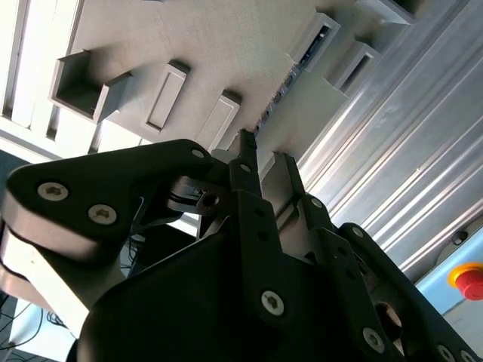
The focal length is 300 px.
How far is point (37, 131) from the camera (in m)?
0.28
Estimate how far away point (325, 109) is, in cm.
24.9
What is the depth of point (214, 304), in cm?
6.7
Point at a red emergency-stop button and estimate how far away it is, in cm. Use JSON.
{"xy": [465, 277], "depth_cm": 28.8}
